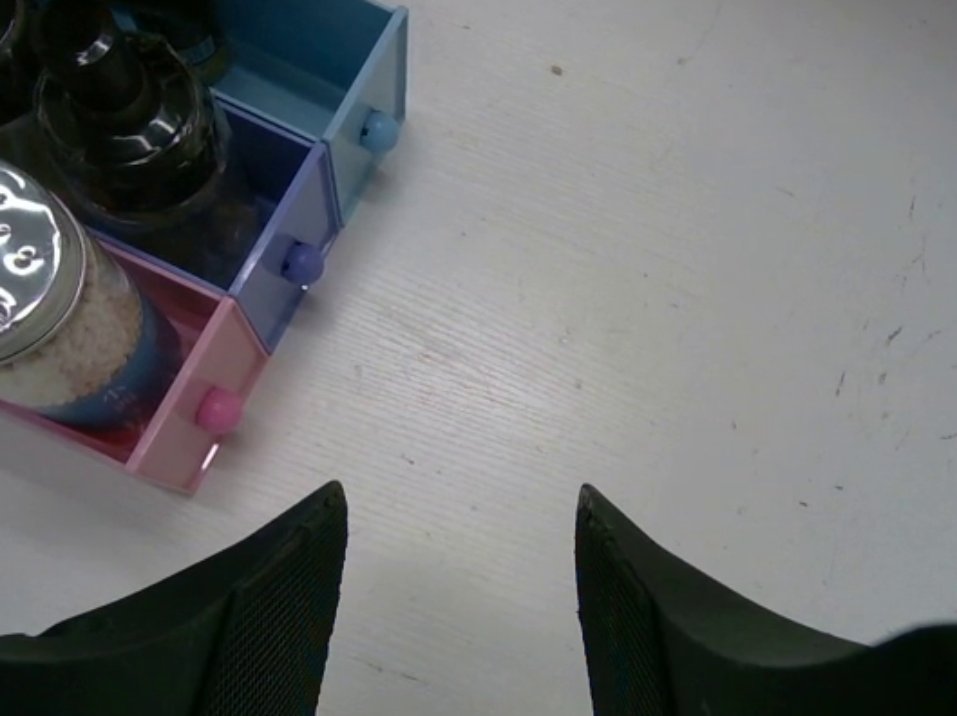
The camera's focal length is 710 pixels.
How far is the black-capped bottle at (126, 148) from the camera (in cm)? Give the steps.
True span ≈ 5.7 cm
Edge pixels: (65, 176), (219, 108)
Span in the image = √((219 − 65)² + (176 − 108)²) = 168 px
Depth = focal length × true span / span in the image = 710 × 5.7 / 168 = 24.1 cm
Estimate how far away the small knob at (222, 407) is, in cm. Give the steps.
True span ≈ 1.9 cm
Edge pixels: (210, 433), (231, 391)
Span in the image = √((231 − 210)² + (433 − 391)²) = 47 px
Depth = focal length × true span / span in the image = 710 × 1.9 / 47 = 28.7 cm
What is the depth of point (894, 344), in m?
0.379
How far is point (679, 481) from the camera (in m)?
0.350
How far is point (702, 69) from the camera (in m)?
0.403
